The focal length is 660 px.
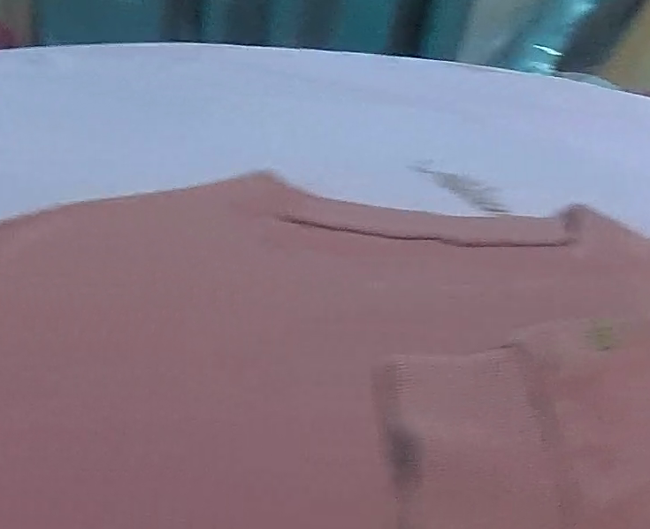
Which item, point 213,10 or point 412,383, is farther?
point 213,10

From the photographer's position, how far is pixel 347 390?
208 mm

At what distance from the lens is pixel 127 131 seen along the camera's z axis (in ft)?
1.067

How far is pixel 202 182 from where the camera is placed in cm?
29.4

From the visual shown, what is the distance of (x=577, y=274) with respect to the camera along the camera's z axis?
282mm

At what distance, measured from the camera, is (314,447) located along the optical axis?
18.9 cm

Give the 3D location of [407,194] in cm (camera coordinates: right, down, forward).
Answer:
(3.8, -3.4, 31.0)

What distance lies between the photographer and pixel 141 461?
0.578 feet

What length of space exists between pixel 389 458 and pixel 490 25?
49.79 inches

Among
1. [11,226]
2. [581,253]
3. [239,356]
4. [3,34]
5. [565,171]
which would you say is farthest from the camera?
[3,34]

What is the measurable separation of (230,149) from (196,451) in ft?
0.582

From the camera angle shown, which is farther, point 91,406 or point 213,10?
point 213,10

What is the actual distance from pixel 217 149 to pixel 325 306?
0.393 ft

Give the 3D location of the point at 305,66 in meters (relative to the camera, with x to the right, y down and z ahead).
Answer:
(-0.014, -0.131, 0.421)

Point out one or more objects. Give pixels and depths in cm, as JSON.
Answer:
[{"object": "floral bedsheet", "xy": [207, 117], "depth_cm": 34.6}, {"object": "pink sweater", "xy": [75, 426], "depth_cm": 18.2}]

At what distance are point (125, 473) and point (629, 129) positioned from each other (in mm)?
409

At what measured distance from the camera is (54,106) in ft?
1.121

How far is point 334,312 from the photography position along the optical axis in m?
0.236
